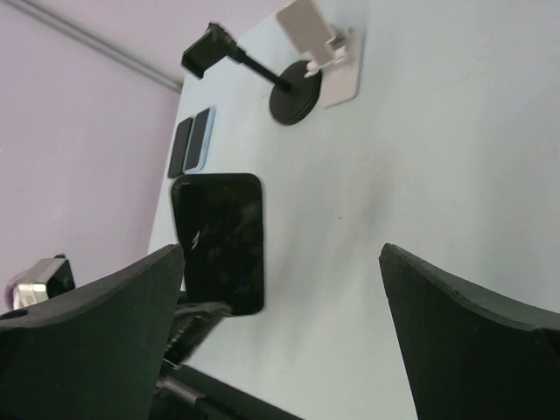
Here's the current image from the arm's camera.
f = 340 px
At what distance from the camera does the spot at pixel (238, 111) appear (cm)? 69.7
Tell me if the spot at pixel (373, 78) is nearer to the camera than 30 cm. No
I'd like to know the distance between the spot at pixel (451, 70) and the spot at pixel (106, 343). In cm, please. 42.2
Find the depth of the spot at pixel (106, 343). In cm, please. 8.7
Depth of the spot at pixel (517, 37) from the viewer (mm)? 338
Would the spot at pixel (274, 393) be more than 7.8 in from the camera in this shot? Yes
